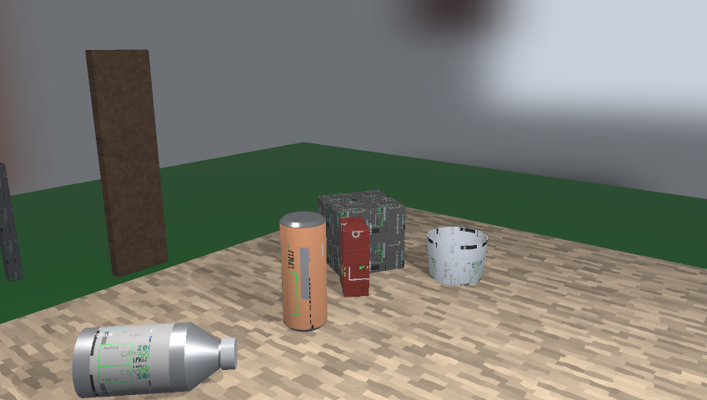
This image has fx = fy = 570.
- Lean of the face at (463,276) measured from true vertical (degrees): 7°
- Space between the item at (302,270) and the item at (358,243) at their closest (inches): 2.3 in
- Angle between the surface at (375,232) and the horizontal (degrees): 90°
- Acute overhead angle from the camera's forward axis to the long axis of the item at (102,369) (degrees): 84°
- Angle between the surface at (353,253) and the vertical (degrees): 0°
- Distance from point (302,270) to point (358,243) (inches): 4.7 in
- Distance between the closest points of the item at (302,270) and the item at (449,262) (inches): 7.2 in
